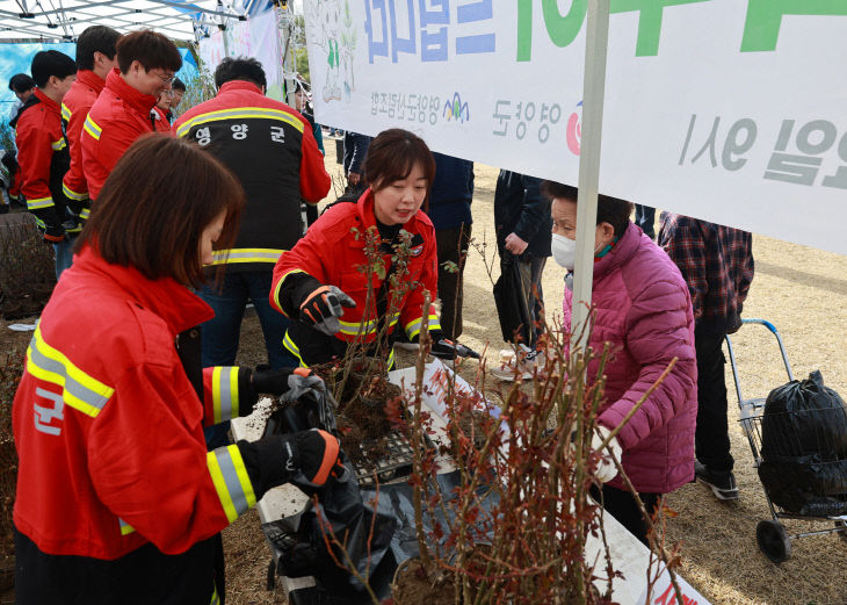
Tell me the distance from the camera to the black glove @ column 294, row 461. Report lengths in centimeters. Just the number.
205

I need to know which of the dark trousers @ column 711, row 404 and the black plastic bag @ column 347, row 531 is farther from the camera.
dark trousers

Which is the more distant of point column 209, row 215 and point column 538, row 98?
point column 538, row 98

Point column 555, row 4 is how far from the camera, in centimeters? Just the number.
231

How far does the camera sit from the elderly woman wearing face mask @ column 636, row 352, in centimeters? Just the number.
250

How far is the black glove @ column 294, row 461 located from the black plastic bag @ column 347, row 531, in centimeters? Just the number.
26

